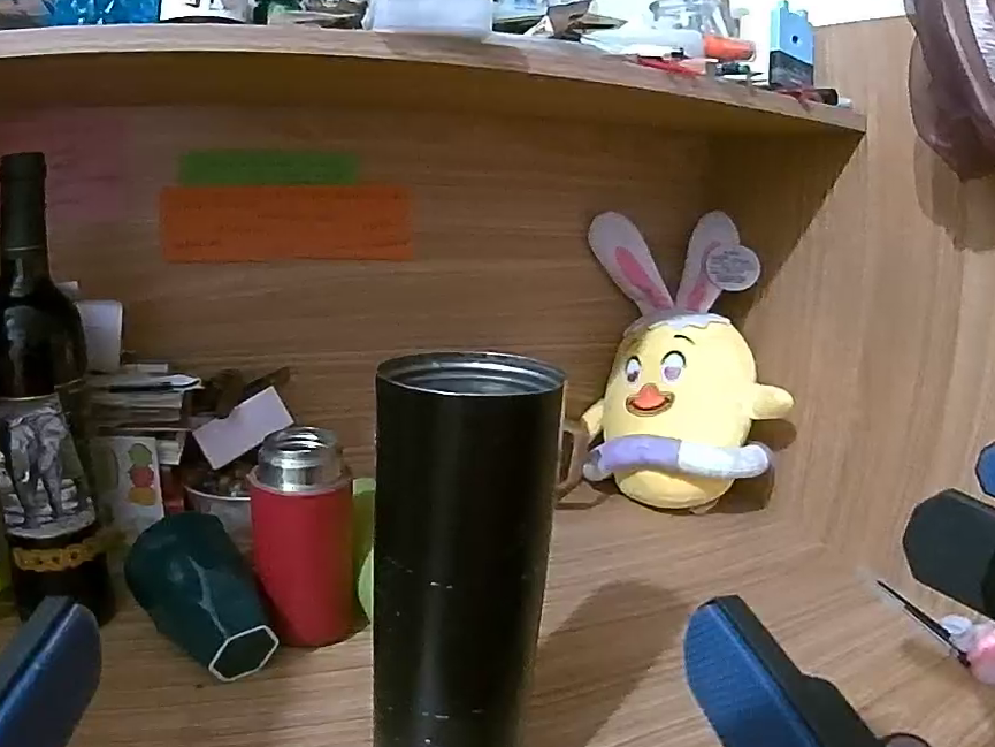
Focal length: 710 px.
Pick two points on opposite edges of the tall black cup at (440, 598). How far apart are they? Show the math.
Actual size ≈ 5.9 cm
Edge pixels: (374, 598), (542, 600)
Size in pixels = √((542 - 374)² + (600 - 598)²) = 168 px
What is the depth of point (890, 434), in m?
0.459
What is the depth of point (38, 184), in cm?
35.0
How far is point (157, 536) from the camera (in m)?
0.398
